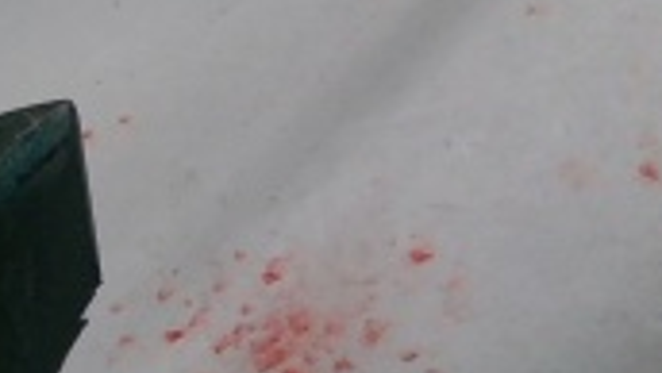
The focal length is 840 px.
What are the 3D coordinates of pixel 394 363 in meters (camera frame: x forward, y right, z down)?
(0.154, 0.012, 0.033)

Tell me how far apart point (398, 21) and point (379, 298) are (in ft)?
0.253

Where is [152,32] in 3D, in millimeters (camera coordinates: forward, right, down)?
(249, -52, -45)

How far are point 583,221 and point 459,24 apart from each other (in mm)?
65

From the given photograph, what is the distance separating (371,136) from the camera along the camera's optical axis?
0.189 meters

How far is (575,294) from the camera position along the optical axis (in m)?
0.147

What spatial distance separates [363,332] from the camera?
0.527 ft

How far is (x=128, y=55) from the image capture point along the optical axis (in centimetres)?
24.7

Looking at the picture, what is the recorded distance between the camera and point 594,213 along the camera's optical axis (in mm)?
155

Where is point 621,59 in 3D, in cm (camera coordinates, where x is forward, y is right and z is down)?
(17.2, 6.1, -2.6)

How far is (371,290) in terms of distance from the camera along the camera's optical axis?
16.5 centimetres

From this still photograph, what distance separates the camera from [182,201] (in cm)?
20.3

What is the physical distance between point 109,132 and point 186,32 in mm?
37

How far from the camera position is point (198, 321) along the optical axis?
0.589 feet

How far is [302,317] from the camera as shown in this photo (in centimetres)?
16.9
